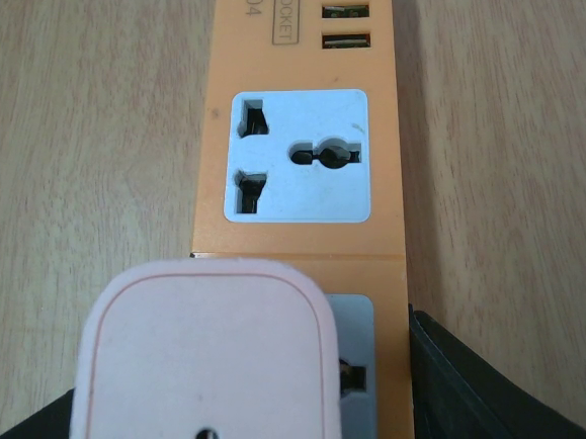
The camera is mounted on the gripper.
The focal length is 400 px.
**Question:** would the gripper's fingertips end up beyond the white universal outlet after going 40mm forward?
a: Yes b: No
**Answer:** a

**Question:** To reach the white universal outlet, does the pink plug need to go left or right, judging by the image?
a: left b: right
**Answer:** b

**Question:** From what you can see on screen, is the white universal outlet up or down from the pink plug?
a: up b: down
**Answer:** a

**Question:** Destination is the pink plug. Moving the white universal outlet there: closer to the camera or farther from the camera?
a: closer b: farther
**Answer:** a

